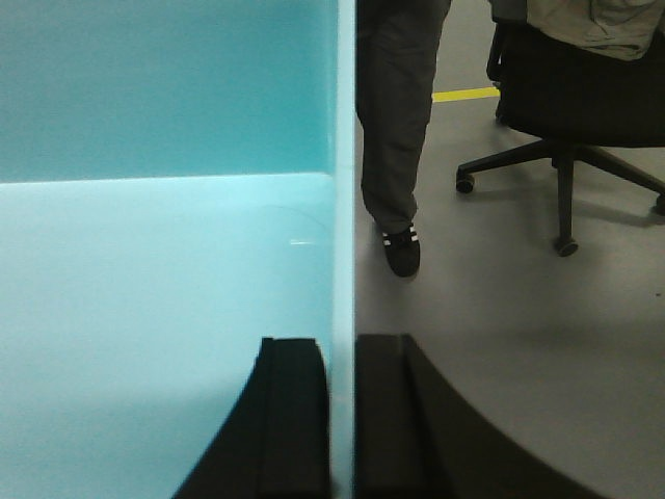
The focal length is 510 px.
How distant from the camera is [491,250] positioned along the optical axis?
1508 millimetres

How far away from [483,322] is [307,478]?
52.89 inches

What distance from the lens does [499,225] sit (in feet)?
5.172

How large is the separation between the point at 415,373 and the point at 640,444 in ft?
4.180

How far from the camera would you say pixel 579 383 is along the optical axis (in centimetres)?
121.2

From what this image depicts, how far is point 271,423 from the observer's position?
85 mm

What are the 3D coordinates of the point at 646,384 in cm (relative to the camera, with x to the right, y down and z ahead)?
(71.8, 34.6, 119.6)

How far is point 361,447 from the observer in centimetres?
8.2

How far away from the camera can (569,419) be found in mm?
1167

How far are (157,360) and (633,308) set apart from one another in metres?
1.384

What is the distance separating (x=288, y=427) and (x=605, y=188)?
177.0 centimetres

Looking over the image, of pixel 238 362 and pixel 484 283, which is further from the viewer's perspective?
pixel 484 283

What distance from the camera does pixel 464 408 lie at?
8.6cm

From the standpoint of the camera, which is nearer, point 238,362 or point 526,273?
point 238,362

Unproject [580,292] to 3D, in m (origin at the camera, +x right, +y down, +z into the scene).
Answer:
(0.653, 0.158, 1.379)

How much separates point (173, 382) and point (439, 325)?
3.866ft

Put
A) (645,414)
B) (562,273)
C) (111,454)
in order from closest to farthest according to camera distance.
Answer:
(111,454) < (645,414) < (562,273)

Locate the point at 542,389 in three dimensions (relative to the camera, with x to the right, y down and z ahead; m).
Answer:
(0.489, 0.365, 1.217)

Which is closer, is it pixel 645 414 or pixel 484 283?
pixel 645 414

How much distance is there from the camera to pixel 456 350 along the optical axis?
1297 mm

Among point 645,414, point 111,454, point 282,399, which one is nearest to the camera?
point 282,399

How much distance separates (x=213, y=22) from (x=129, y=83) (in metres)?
0.052

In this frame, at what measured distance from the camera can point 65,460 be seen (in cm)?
22.5
